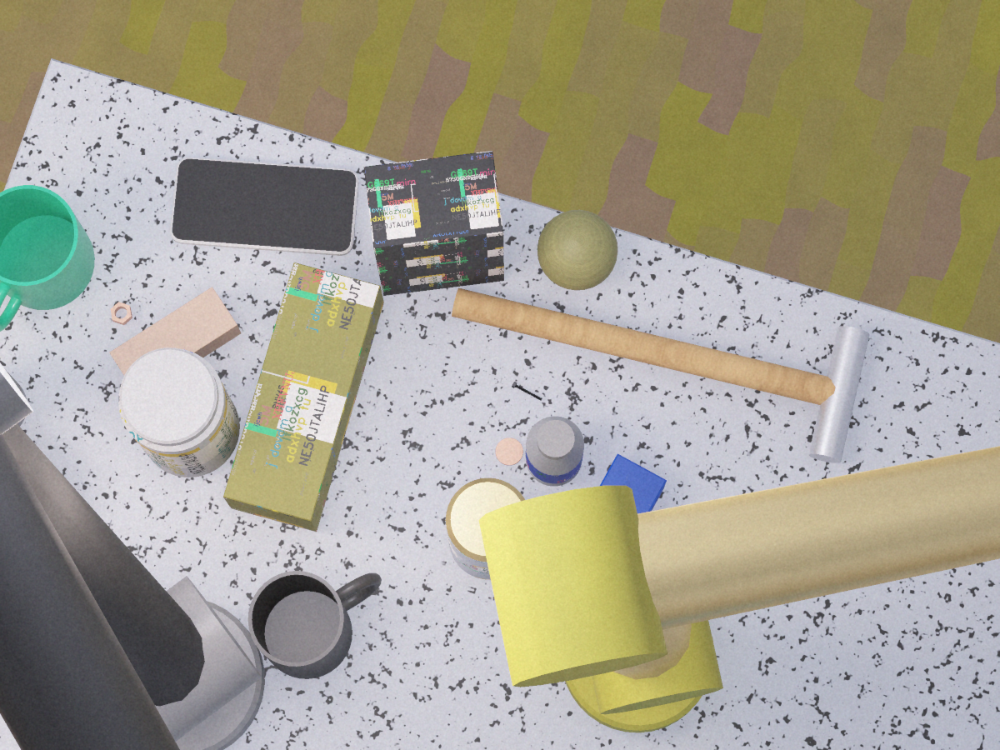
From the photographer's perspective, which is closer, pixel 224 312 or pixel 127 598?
pixel 127 598

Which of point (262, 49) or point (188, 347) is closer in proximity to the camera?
point (188, 347)

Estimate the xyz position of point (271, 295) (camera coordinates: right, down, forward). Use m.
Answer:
(-0.191, -0.067, 2.252)

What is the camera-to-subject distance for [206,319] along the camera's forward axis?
2.214 meters

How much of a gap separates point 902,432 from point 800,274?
31.19 inches

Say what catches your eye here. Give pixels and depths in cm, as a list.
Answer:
- nut [117, 308]: 224.4 cm
- jar [179, 412]: 207.8 cm

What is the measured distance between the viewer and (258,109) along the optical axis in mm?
3043

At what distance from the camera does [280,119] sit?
9.975ft

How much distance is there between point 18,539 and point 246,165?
0.857 metres

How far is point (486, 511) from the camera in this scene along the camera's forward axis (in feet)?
6.863

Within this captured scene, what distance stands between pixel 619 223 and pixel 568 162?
0.297 ft

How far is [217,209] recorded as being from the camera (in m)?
2.258

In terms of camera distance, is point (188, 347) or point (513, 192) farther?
point (513, 192)

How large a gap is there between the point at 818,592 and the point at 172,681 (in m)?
0.551

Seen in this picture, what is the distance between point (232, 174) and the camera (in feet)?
7.427

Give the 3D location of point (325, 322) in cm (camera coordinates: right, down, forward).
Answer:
(-14.1, -4.2, 218.0)

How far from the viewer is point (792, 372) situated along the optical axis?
87.12 inches

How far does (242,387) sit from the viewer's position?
88.05 inches
